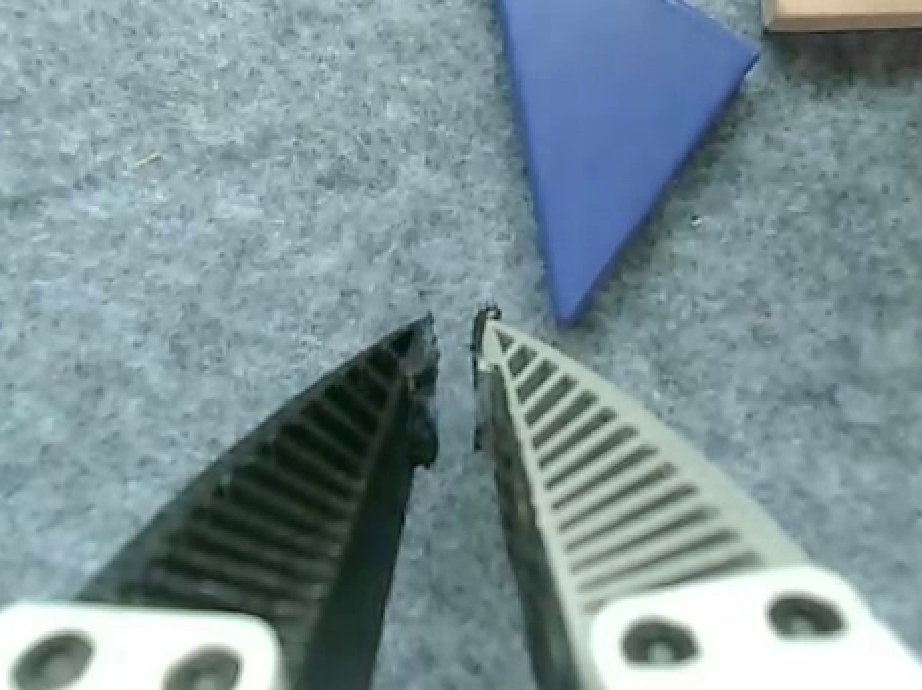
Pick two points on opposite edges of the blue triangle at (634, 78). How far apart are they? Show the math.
Physical size ~ 3.3 cm
Opposite edges: (514, 100), (752, 57)
Size in the image = sqrt((752 - 514)**2 + (100 - 57)**2) = 242 px
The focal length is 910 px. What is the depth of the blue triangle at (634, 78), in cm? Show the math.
Depth = focal length * physical size / size in the image = 910 * 3.3 / 242 = 12.4 cm
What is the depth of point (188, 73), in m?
0.138
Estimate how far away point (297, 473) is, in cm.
9.6
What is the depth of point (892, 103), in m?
0.133
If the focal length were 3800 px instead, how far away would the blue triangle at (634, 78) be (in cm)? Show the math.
Depth = focal length * physical size / size in the image = 3800 * 3.3 / 242 = 51.8 cm
